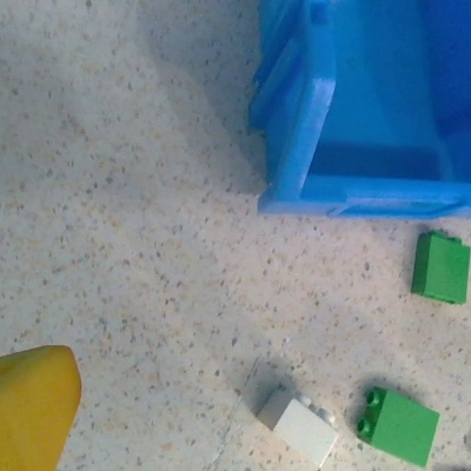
### Width across the green lego seen at <395, 424>, please.
4.2cm

### Can you estimate how long the white lego seen at <304, 424> is?
4.0cm

### I'm about to grab the white lego seen at <304, 424>. How wide is it?
2.2cm

